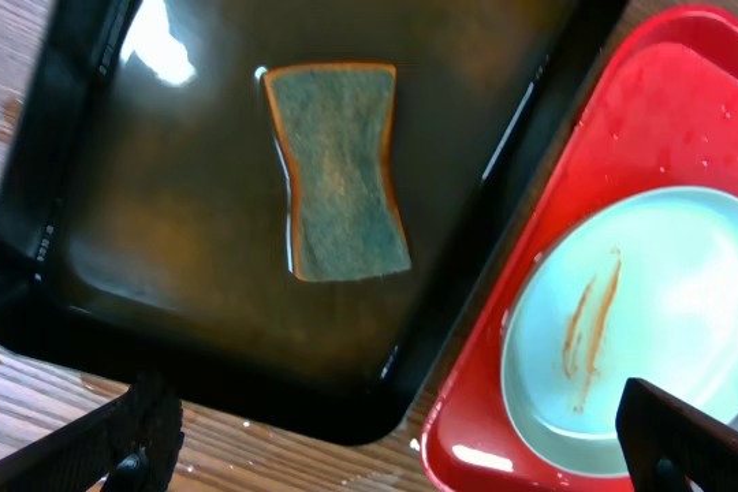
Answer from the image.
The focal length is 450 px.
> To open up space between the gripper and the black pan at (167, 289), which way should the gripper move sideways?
right
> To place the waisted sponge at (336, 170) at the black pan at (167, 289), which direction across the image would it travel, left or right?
left
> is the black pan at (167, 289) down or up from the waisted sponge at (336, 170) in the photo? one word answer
down
